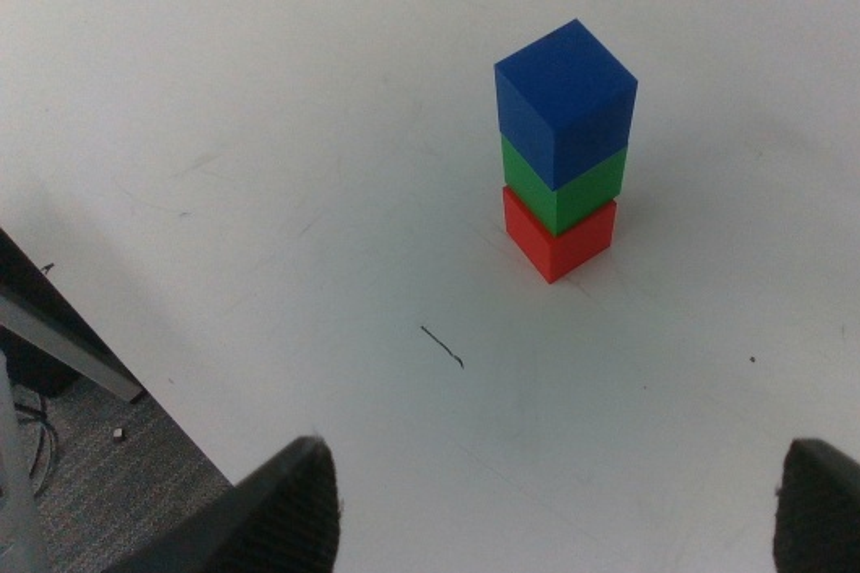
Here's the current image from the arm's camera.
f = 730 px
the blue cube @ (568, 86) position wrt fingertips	right 1.7 centimeters, up 4.5 centimeters and forward 25.8 centimeters
